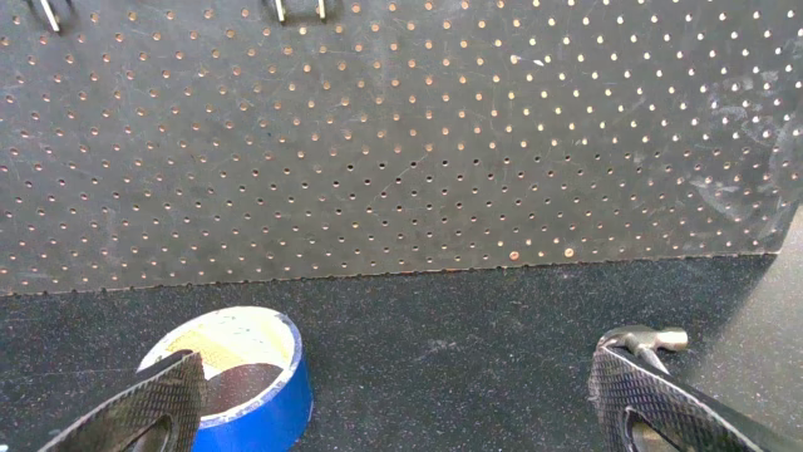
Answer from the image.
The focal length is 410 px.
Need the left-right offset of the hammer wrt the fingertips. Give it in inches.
right 6.5
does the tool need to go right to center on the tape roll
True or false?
False.
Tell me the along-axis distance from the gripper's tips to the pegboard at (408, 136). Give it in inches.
9.5
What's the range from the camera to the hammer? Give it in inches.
11.2
